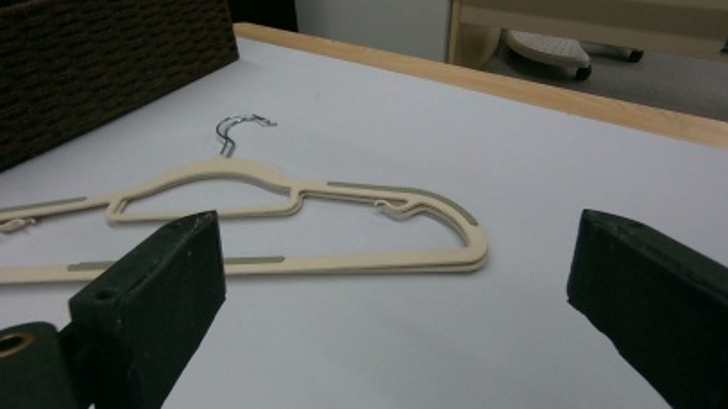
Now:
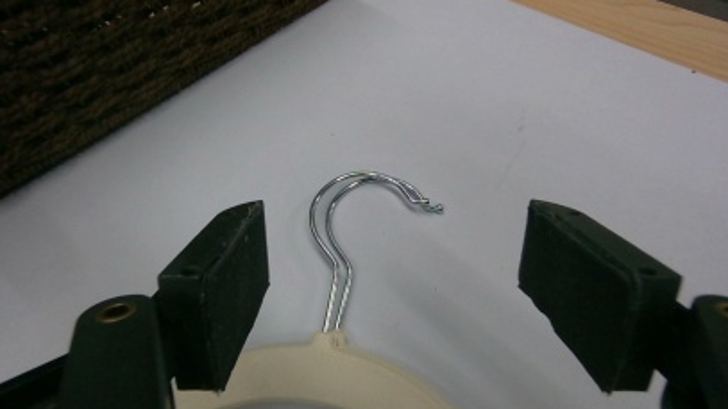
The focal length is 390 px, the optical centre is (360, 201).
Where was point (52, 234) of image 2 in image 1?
[89, 151]
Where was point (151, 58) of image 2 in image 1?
[139, 79]
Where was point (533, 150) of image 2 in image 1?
[320, 103]
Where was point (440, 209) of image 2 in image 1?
[275, 124]
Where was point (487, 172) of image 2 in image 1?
[298, 111]
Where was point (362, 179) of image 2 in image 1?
[242, 118]
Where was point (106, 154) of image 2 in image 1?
[114, 124]
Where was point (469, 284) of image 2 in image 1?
[283, 141]
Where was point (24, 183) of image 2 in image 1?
[70, 137]
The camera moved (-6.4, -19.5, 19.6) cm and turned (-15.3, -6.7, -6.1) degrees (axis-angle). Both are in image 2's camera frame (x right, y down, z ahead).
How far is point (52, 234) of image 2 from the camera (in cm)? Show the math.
Match in image 1: (89, 151)
Lens distortion: small
Corrected for the turn = (89, 151) rotated by (15.3, 6.7, 6.1) degrees = (146, 19)
Shift in y = 19 − 234 = -215 px
Pixels from centre = 19 − 201 = -182 px
Depth = (focal length × move down − pixels from centre × move ahead) ÷ shift = (390 × (-19.5) − (-182) × 19.6) ÷ (-215) = (-7605 − (-3567.2)) ÷ (-215) = -4037.8 ÷ (-215) = 18.8 cm
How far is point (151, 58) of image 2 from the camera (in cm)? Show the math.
Match in image 1: (139, 79)
Lens distortion: small
Corrected for the turn = (139, 79) rotated by (15.3, 6.7, 6.1) degrees = (191, -61)
Shift in y = -61 − 58 = -119 px
Pixels from centre = -61 − 201 = -262 px
Depth = (focal length × move down − pixels from centre × move ahead) ÷ shift = (390 × (-19.5) − (-262) × 19.6) ÷ (-119) = (-7605 − (-5135.2)) ÷ (-119) = -2469.8 ÷ (-119) = 20.8 cm
